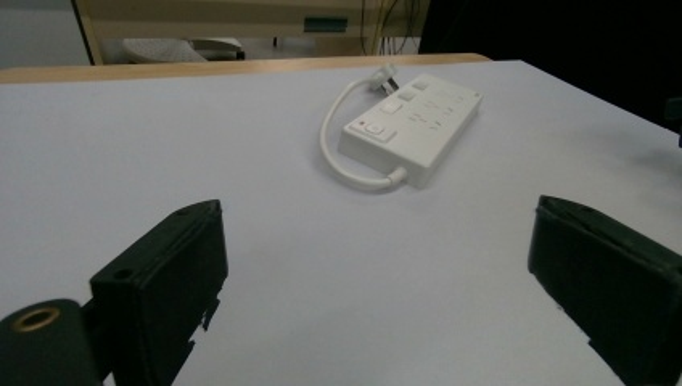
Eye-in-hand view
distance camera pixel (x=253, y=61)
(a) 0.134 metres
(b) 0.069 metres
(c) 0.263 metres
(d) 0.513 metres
d
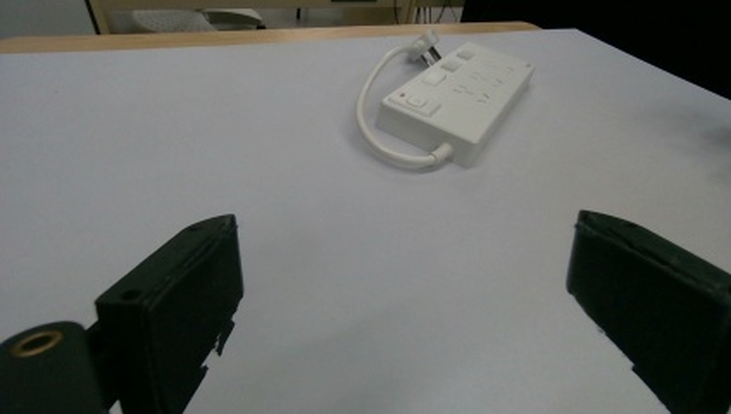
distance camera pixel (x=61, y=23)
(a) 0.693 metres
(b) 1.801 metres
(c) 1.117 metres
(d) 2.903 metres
c
